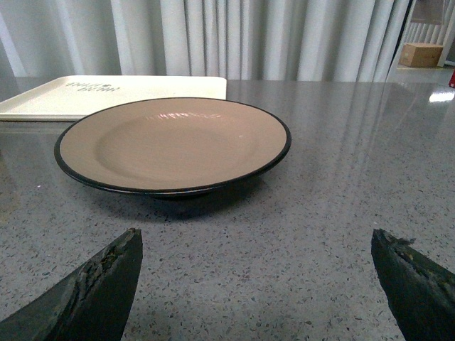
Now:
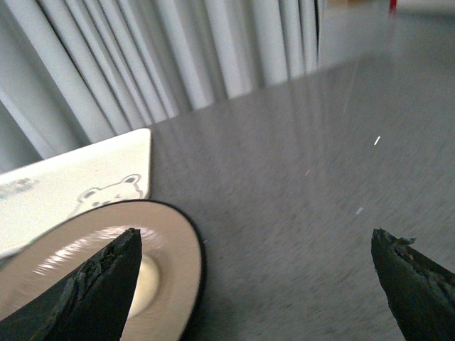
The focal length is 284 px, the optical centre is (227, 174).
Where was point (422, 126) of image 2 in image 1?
out of view
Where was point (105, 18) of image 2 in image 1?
out of view
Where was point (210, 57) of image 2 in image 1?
[295, 37]
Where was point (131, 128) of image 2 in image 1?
[206, 77]
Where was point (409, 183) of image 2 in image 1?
out of view
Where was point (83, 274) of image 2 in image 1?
on the gripper
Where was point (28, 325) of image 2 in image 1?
on the gripper
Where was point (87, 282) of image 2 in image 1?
on the gripper
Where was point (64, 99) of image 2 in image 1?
[160, 34]
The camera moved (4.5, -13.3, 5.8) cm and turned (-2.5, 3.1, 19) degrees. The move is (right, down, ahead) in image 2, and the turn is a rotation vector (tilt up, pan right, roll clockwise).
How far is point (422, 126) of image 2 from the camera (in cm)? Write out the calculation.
Match in image 1: out of view, so can't triangulate
Depth ≈ 42.4 cm
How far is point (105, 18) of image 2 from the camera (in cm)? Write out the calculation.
Match in image 1: out of view, so can't triangulate
Depth ≈ 51.0 cm
